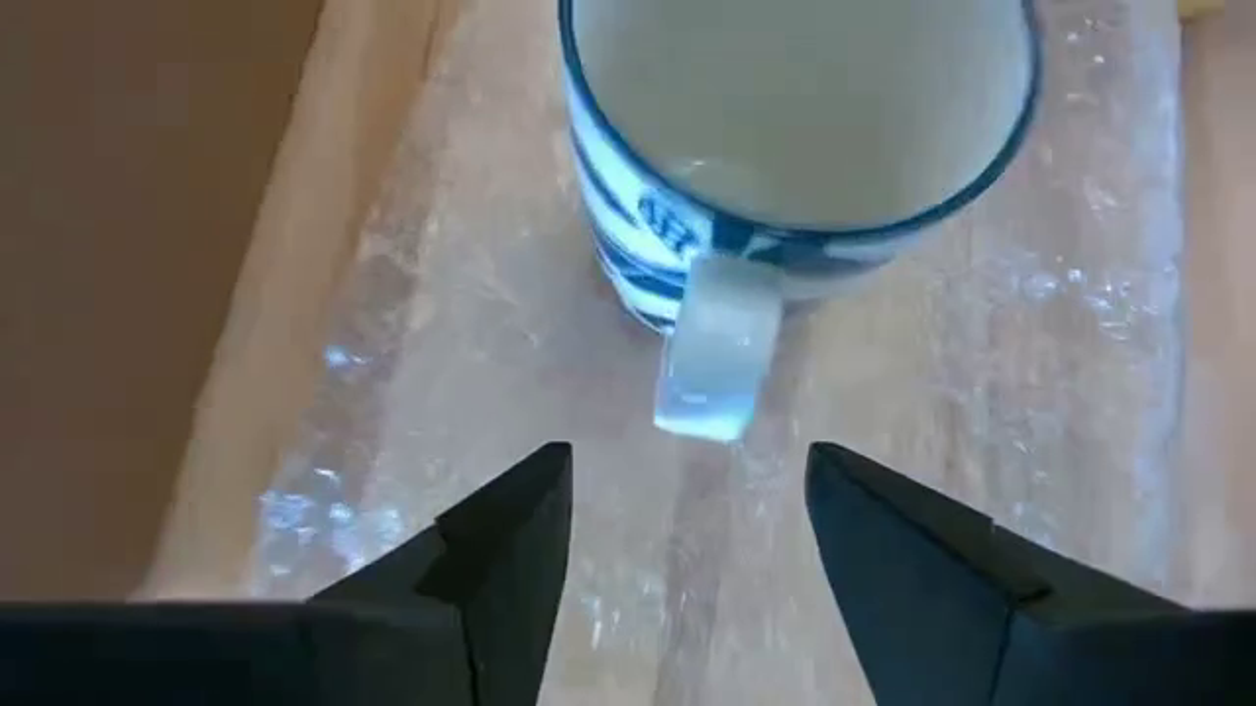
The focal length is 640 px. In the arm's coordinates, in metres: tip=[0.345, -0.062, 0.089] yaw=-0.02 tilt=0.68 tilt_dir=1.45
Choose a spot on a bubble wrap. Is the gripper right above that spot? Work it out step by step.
Bubble wrap: pixel (988, 363)
Where the gripper would land: (644, 515)
Offset right in the image ≈ 0.115 m
Offset up in the image ≈ 0.049 m
Image right, in the arm's axes = (cos(yaw), sin(yaw)) = (cos(-0.02), sin(-0.02)) = (1.000, -0.020)
Image up, in the arm's axes = (-sin(yaw), cos(yaw)) = (0.020, 1.000)
Move = offset right × image right + offset up × image up = 0.115 × (1.000, -0.020) + 0.049 × (0.020, 1.000) = (0.116, 0.047) m
New position = tip + move = (0.345, -0.062) + (0.116, 0.047) = (0.461, -0.015) m
Distance to move = √(0.116² + 0.047²) = 0.125 m
Lined up (within 0.02 m)? 0.125 ≥ 0.02, so no
